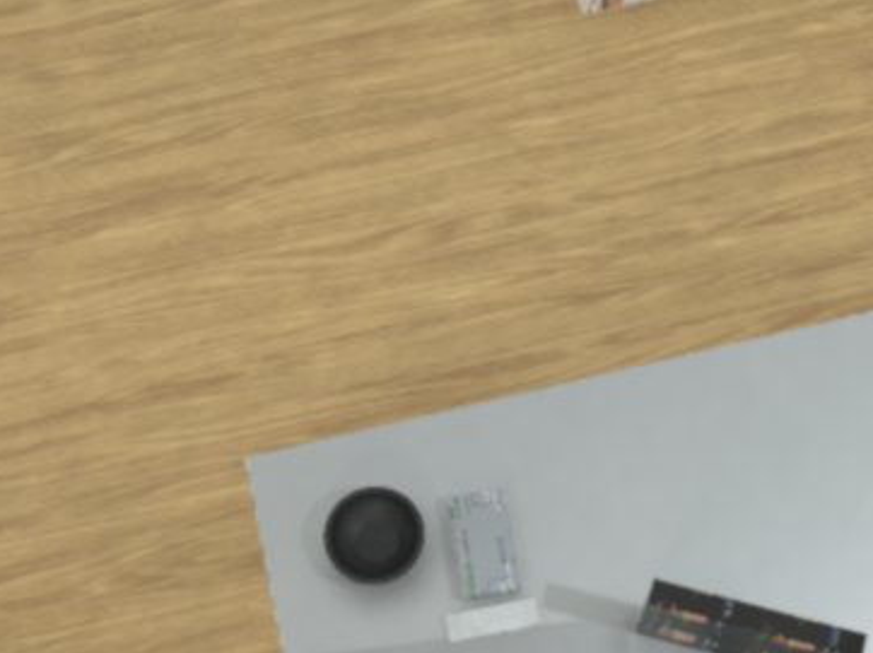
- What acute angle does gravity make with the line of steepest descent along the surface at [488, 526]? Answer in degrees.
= 90
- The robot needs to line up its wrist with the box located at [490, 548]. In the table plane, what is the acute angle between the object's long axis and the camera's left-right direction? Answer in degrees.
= 81
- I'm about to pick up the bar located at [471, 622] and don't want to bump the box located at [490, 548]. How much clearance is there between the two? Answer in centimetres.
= 0.7
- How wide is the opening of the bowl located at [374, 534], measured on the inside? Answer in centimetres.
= 7.2
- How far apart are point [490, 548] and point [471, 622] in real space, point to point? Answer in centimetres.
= 6.2
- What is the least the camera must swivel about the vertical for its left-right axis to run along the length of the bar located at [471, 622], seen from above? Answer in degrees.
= 10
